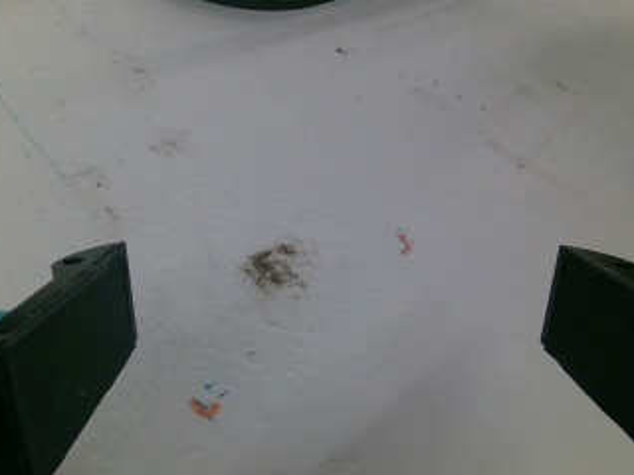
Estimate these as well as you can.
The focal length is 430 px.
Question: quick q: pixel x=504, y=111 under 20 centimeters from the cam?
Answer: No

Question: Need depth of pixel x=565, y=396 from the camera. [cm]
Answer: 15 centimeters

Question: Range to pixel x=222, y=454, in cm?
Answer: 12 centimeters

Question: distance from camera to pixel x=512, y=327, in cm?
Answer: 17 centimeters

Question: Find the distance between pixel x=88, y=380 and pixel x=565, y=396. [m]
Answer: 0.15 meters

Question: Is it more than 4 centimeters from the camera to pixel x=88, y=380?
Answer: Yes

